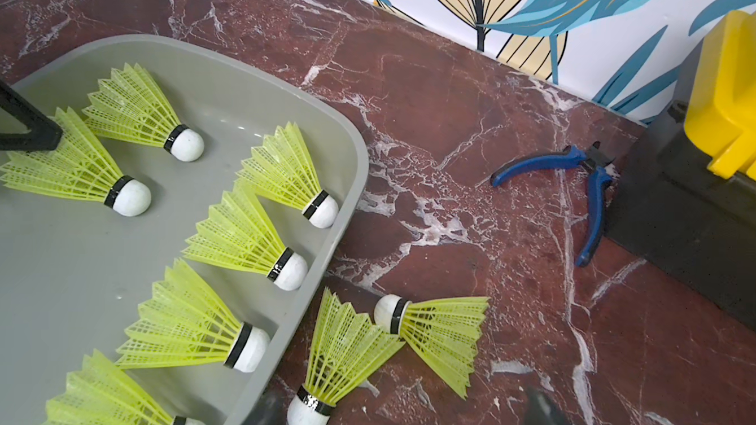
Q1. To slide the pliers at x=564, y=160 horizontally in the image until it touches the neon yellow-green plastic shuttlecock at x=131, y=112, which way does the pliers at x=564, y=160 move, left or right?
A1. Left

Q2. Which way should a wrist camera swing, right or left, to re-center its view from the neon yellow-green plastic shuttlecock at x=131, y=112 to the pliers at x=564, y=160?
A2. Right

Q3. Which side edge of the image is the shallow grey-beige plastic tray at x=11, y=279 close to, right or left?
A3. Left

